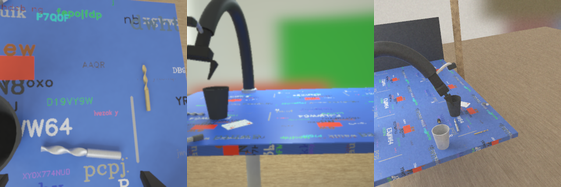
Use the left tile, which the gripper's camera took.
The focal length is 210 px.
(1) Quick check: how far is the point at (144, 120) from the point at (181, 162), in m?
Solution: I'd say 0.091 m.
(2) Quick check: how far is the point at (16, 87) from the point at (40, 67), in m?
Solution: I'd say 0.048 m.
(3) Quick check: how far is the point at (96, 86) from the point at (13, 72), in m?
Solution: I'd say 0.129 m.
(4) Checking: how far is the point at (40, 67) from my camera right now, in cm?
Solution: Its depth is about 32.1 cm.
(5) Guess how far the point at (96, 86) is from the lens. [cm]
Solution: Roughly 33.2 cm.
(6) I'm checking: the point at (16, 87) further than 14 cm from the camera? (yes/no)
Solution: Yes.
